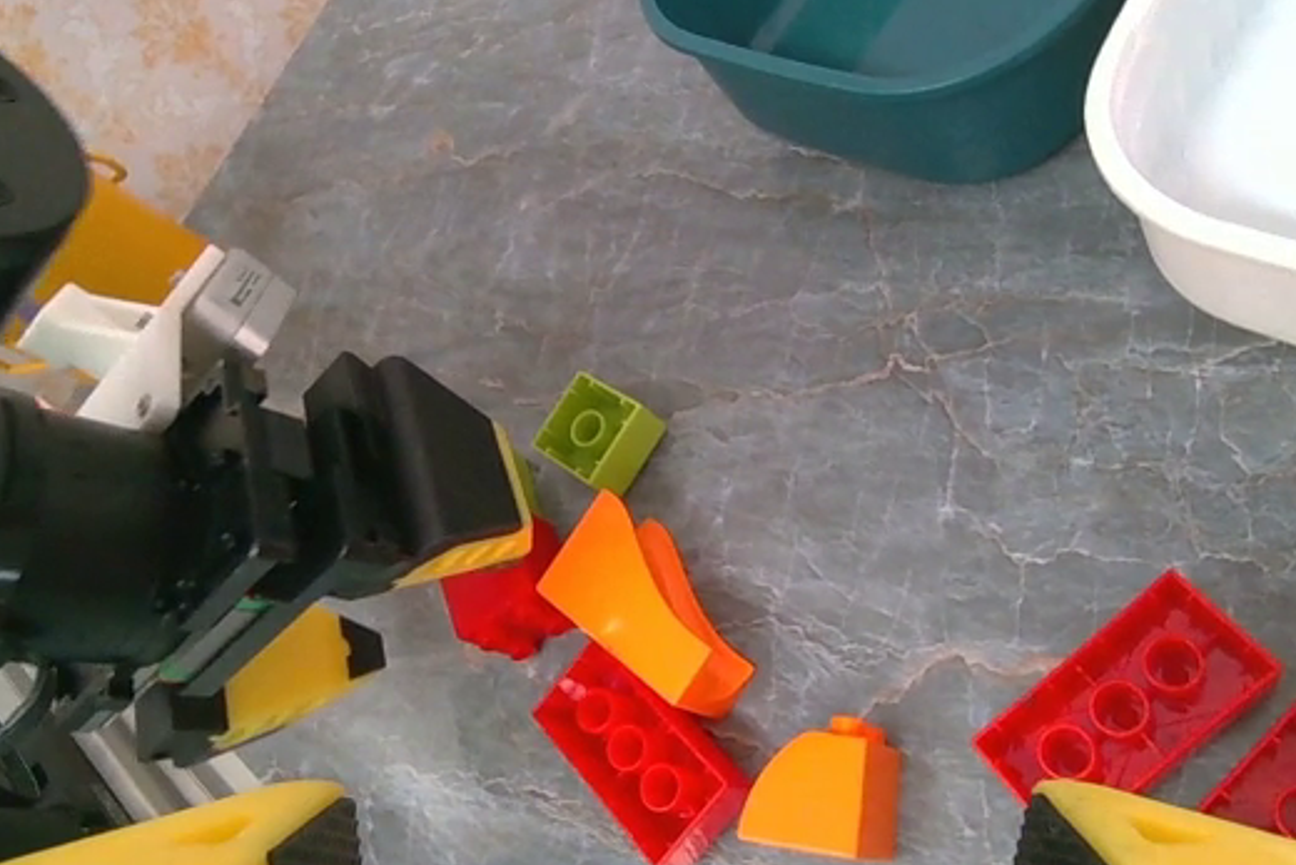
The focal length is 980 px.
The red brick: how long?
~67mm

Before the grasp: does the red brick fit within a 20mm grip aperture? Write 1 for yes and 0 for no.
0

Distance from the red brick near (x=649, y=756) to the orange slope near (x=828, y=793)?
~59mm

